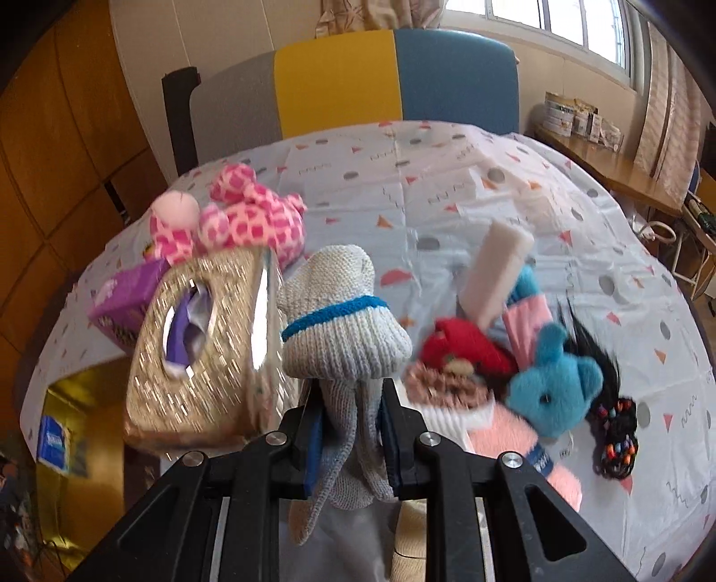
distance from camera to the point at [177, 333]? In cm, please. 16.5 cm
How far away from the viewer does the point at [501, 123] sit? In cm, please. 59.4 cm
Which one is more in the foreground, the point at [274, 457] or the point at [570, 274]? The point at [274, 457]
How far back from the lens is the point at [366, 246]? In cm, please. 35.0 cm
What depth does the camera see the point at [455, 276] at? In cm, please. 30.2 cm
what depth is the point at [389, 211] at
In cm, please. 39.9 cm
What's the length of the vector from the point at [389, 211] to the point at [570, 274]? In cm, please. 28.1 cm
